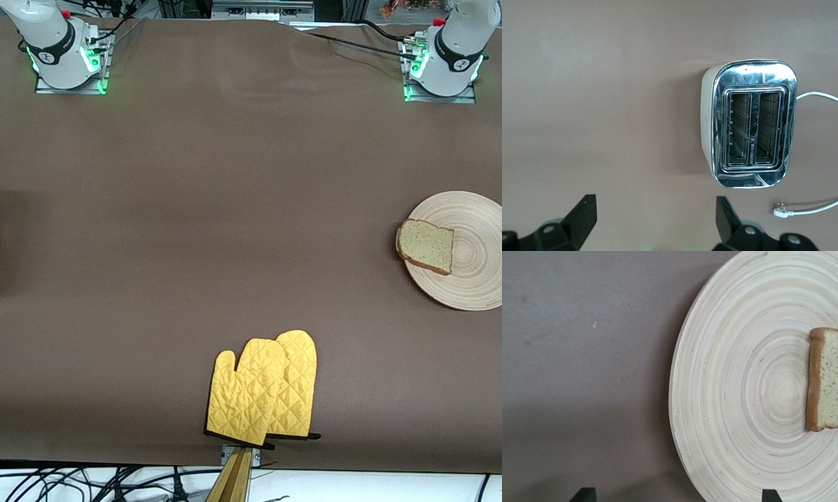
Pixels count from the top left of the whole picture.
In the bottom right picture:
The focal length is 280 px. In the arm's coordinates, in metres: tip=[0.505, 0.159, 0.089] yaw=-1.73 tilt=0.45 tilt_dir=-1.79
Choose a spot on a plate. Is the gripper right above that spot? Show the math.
Plate: at (746, 399)
Spot straight below the gripper: (639, 448)
Error right in the picture ~ 0.109 m
Error up in the picture ~ 0.036 m
Picture right, in the arm's axes = (cos(yaw), sin(yaw)) = (cos(-1.73), sin(-1.73)) = (-0.159, -0.987)
Picture up, in the arm's axes = (-sin(yaw), cos(yaw)) = (0.987, -0.159)
Move = error right * picture right + error up * picture up = 0.109 * (-0.159, -0.987) + 0.036 * (0.987, -0.159) = (0.018, -0.113) m
Target = tip + move = (0.505, 0.159) + (0.018, -0.113) = (0.523, 0.046) m
Length of the move = sqrt(0.018**2 + (-0.113)**2) = 0.114 m
Lined up (within 0.02 m)? 0.114 >= 0.02, so no
